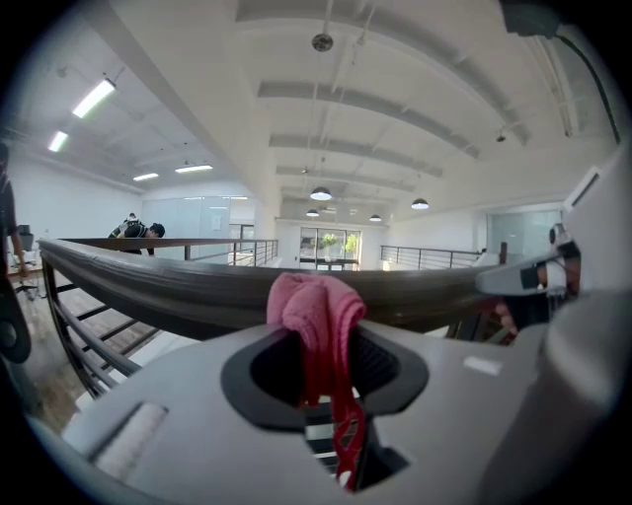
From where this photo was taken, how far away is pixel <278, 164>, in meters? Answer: 4.54 m
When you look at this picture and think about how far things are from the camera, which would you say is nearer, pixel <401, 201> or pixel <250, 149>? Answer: pixel <250, 149>
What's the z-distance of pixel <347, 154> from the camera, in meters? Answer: 3.53 m
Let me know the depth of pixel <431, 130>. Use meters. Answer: 2.23 m
